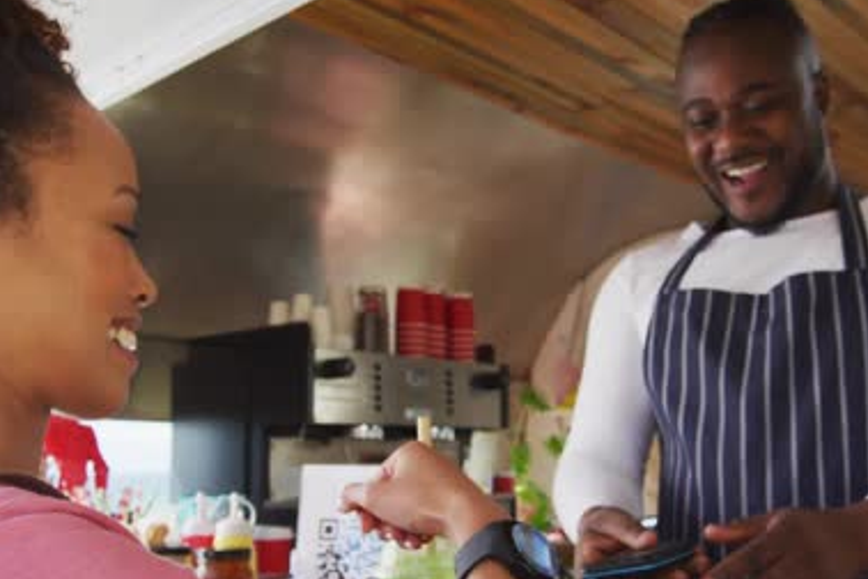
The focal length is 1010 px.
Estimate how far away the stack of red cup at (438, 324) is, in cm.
367.4
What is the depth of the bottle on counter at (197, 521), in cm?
165.9
